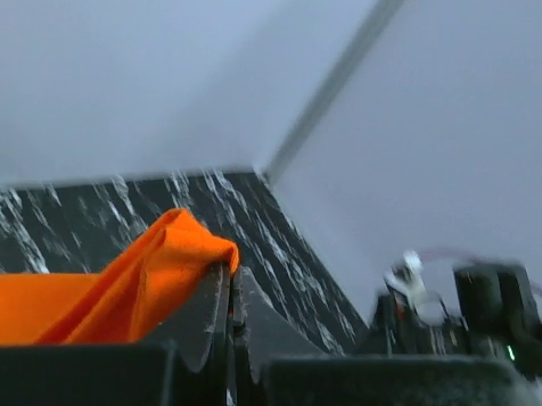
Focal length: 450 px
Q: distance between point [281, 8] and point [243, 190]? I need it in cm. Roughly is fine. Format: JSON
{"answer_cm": 42}

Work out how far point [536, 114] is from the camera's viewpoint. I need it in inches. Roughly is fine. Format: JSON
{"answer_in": 30}

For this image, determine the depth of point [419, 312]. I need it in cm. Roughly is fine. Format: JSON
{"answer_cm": 54}

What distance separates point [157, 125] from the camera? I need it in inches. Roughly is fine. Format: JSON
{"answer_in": 32}

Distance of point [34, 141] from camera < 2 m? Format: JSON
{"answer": true}

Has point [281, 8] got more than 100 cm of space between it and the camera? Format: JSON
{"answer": false}

